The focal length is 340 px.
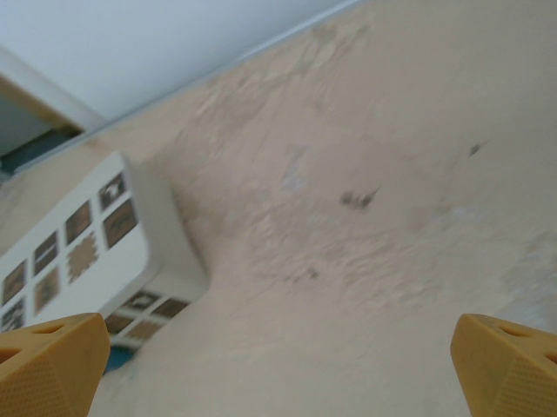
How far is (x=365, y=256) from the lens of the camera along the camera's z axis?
276 millimetres

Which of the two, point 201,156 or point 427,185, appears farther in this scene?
point 201,156

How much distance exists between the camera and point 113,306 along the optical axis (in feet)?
0.935

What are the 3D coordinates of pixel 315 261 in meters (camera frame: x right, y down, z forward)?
(0.034, 0.048, 0.296)

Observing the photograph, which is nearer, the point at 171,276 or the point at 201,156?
the point at 171,276

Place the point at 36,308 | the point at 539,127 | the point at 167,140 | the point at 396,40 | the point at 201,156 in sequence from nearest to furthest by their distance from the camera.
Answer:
1. the point at 539,127
2. the point at 36,308
3. the point at 396,40
4. the point at 201,156
5. the point at 167,140

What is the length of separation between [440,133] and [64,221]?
0.386 meters

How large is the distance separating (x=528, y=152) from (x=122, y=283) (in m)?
0.327

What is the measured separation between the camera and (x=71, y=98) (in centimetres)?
68.6

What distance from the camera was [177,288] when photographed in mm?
316

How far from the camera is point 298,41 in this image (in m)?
0.446

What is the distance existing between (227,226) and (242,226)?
0.020 m

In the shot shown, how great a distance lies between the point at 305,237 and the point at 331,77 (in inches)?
7.57

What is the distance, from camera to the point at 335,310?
269mm

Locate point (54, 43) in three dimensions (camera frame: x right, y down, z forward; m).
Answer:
(-0.376, -0.276, 0.575)

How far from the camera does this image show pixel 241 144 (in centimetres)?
41.3

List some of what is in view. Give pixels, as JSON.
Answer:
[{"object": "padlock", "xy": [114, 361]}]

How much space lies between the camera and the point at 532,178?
0.240 m
